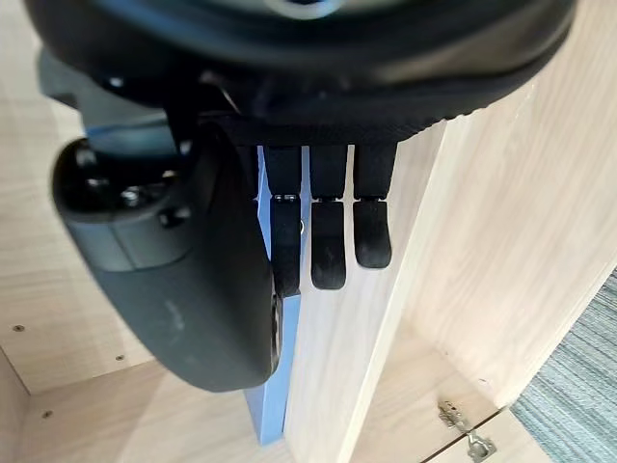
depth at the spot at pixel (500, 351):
21 inches
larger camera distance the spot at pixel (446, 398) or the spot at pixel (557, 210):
The spot at pixel (446, 398)
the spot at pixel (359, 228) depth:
6 inches
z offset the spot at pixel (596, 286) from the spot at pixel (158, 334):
14 inches
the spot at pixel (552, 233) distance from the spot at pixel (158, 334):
20 inches
